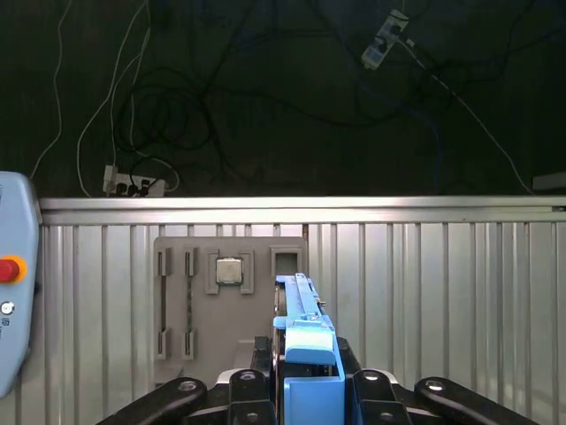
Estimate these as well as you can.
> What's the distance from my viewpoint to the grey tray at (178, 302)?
0.47 metres.
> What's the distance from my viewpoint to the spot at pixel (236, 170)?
1.32 metres.
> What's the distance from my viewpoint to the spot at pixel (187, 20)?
1.32 metres.
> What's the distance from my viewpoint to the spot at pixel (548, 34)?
1.35 metres.
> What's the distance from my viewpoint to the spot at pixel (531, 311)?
0.50 metres.
